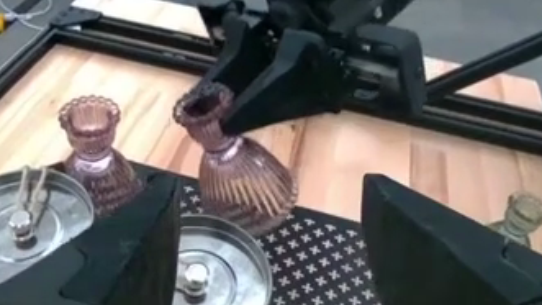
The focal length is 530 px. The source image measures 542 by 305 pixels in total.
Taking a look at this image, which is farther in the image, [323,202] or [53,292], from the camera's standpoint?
[323,202]

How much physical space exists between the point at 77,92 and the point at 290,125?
299mm

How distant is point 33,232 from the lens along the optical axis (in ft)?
0.888

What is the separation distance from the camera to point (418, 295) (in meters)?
0.085

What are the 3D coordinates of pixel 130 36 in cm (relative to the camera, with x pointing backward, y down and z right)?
(-83.4, -18.7, -22.9)

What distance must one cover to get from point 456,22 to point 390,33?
2.994m

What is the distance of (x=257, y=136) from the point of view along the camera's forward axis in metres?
0.696

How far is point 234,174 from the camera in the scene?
0.319 metres

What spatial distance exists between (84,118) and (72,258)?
0.289 metres

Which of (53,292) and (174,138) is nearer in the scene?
(53,292)

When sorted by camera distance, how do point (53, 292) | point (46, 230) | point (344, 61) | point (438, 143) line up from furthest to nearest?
point (438, 143), point (344, 61), point (46, 230), point (53, 292)

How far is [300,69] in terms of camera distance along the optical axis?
0.310 meters

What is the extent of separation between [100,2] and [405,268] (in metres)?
0.917

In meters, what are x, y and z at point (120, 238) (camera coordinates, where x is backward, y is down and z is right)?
(-0.075, 0.012, -0.022)

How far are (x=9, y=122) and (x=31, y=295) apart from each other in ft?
2.195

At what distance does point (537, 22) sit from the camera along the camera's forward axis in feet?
10.400

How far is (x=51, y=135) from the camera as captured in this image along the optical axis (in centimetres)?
64.3

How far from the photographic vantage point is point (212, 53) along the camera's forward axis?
0.821m

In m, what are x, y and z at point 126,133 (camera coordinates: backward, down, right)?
(-0.673, -0.025, -0.187)

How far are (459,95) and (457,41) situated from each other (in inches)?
90.20

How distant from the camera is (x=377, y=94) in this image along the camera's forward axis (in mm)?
321

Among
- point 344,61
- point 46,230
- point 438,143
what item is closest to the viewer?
point 46,230
